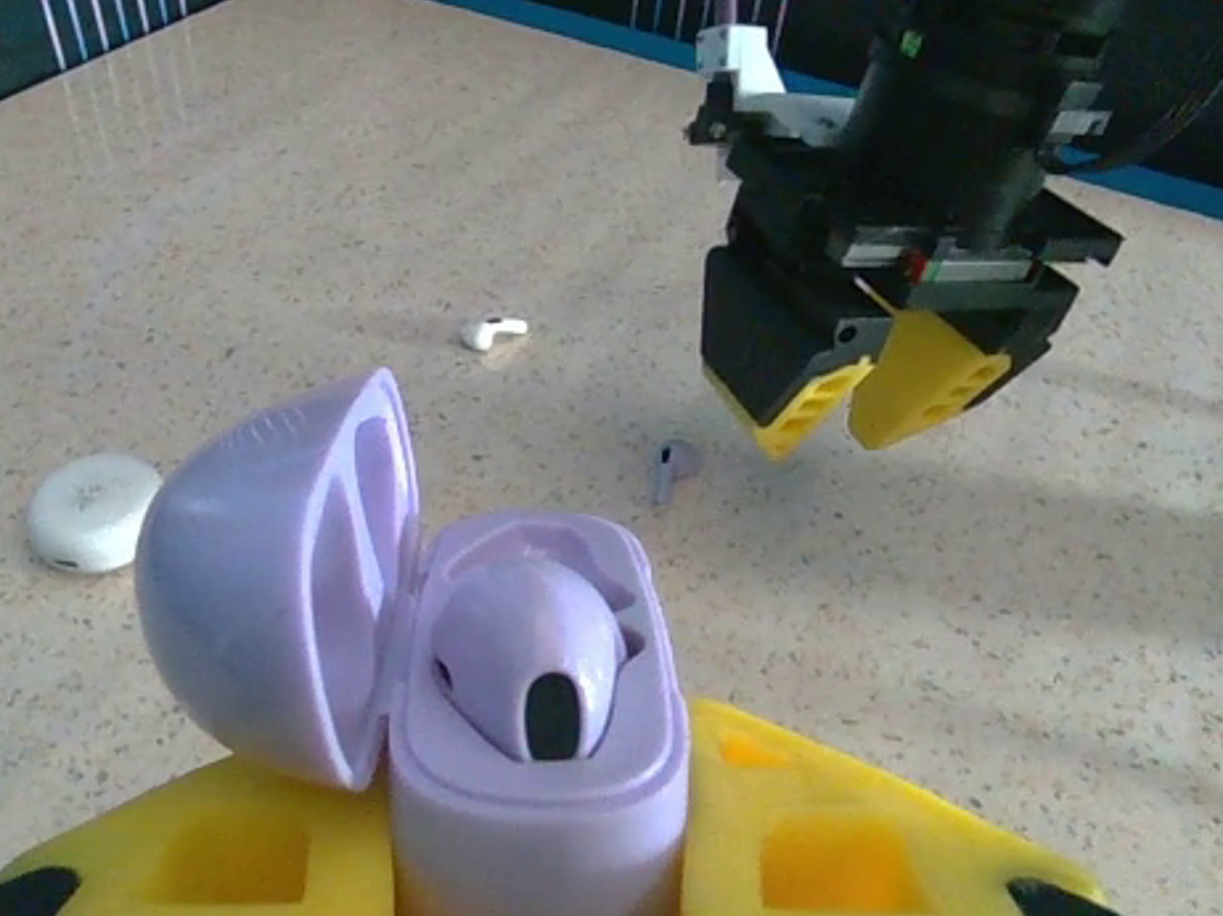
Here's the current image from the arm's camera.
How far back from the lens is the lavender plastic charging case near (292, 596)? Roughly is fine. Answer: It's roughly 59 millimetres from the lens.
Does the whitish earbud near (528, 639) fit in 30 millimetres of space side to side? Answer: yes
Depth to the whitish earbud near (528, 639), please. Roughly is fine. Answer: That's 66 millimetres.
